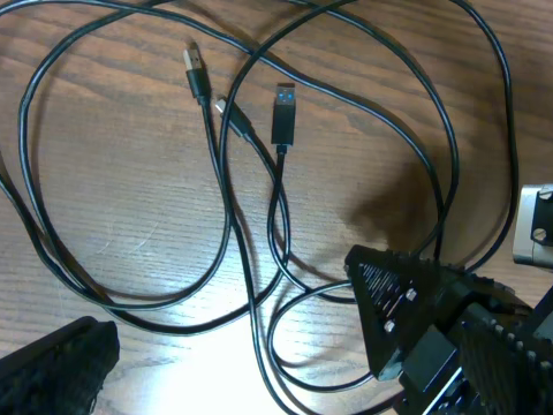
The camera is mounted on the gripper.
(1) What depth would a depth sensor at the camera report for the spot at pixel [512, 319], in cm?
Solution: 15.9
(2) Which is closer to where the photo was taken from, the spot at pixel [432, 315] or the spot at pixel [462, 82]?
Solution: spot at pixel [432, 315]
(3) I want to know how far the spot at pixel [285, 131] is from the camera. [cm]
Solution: 26.0
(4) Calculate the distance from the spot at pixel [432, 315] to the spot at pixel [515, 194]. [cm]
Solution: 17.0
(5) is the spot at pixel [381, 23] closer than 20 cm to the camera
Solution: No
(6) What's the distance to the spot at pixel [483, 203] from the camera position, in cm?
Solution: 28.2
